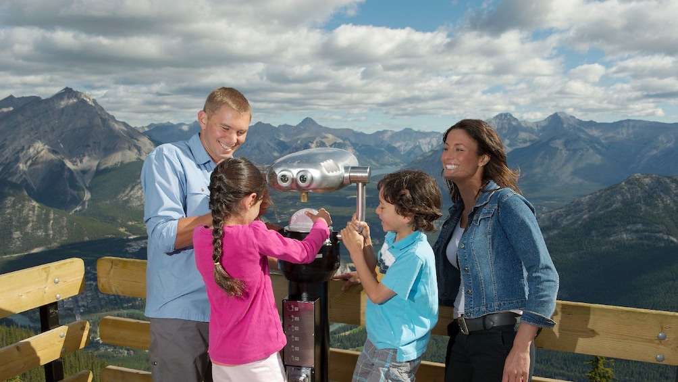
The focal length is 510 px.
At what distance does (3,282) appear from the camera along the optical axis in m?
2.95

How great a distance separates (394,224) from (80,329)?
7.79ft

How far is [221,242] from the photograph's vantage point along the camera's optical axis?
6.72 ft

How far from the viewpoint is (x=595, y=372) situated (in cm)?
2348

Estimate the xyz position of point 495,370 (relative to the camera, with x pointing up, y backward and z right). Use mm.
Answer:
(-744, -2127, 648)

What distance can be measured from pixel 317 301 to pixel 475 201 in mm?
846

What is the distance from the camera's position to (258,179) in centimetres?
213

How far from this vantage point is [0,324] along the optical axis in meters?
70.1

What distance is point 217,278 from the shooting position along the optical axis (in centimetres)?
204

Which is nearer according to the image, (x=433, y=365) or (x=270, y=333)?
(x=270, y=333)

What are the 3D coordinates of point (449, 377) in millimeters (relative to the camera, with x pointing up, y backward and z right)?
(-853, -2350, 505)

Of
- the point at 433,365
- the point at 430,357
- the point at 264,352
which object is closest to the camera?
the point at 264,352

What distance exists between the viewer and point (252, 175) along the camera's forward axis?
2.12m

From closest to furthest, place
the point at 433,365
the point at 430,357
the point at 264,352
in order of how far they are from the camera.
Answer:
1. the point at 264,352
2. the point at 433,365
3. the point at 430,357

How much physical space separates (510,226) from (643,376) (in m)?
83.0

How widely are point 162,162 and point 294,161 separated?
1.98 feet

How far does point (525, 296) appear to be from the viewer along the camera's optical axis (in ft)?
7.01

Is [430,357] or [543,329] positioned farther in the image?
[430,357]

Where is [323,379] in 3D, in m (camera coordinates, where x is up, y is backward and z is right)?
(-0.89, -2.43, -0.08)

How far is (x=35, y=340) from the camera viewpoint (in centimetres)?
302

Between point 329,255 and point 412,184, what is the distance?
47 centimetres

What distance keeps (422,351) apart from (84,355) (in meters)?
57.4

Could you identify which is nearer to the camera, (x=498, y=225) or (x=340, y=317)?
(x=498, y=225)
